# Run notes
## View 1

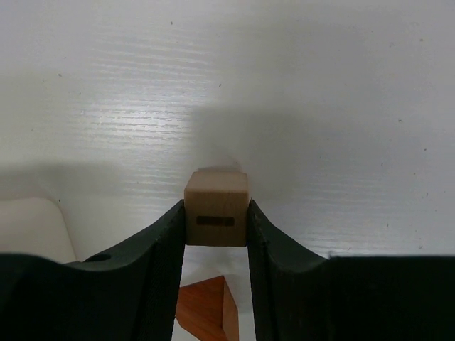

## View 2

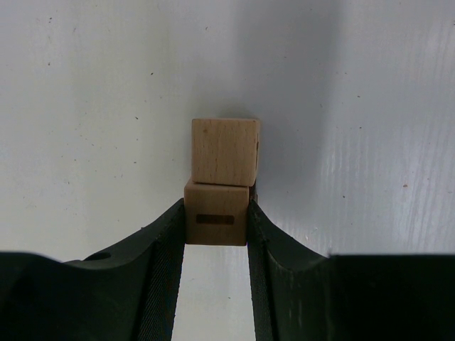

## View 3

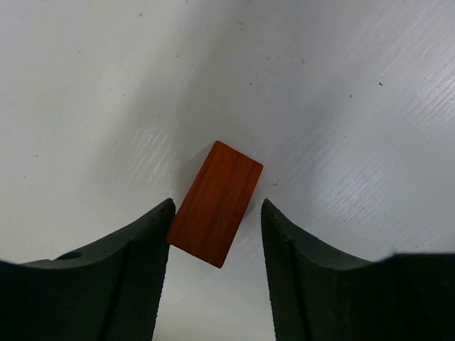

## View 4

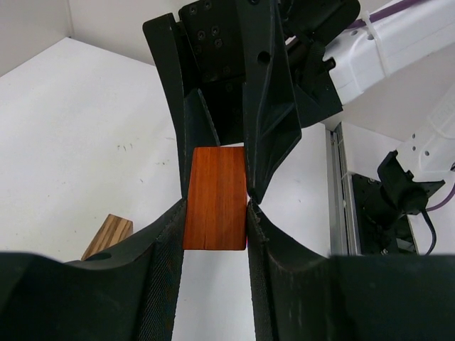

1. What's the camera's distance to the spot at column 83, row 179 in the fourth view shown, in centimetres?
44.5
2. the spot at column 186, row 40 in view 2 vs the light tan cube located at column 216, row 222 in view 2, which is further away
spot at column 186, row 40 in view 2
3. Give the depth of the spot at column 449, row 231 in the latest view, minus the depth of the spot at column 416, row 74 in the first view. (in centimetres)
41.9
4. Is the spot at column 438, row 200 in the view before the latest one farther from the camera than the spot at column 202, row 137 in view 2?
yes
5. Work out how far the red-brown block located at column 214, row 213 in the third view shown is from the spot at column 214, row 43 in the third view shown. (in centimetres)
8.4
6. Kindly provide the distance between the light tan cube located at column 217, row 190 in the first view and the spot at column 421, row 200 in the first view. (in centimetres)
12.3
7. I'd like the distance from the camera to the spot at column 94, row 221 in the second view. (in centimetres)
21.7
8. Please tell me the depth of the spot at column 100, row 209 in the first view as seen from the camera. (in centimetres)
16.8
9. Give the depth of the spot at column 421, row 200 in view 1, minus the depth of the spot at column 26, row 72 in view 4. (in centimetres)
-41.2
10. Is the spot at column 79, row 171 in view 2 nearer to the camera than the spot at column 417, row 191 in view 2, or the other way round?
spot at column 417, row 191 in view 2
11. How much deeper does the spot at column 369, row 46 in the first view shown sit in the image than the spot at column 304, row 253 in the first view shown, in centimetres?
6.0
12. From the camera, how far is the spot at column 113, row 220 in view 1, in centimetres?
17.0
